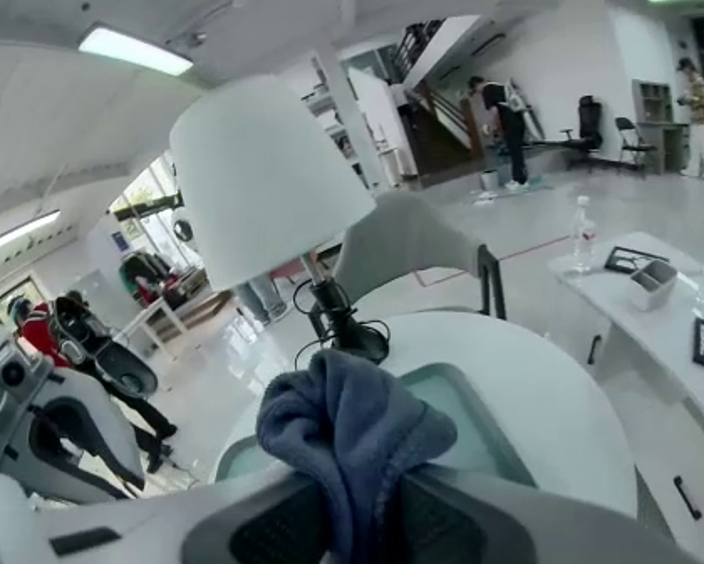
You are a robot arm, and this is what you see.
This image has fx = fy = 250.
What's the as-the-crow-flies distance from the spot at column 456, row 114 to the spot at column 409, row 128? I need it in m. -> 0.9 metres.
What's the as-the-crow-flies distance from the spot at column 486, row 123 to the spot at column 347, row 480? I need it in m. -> 5.2 metres.
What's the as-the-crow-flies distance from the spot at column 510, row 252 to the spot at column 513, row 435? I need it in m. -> 2.0 metres.
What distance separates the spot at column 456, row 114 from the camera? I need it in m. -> 4.0 metres.
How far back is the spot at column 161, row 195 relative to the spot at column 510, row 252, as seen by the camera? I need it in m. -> 2.3 metres.
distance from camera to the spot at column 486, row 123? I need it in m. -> 3.8 metres.
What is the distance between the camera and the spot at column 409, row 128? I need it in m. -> 4.1 metres.
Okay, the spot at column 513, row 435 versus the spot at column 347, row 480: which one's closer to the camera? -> The spot at column 347, row 480.
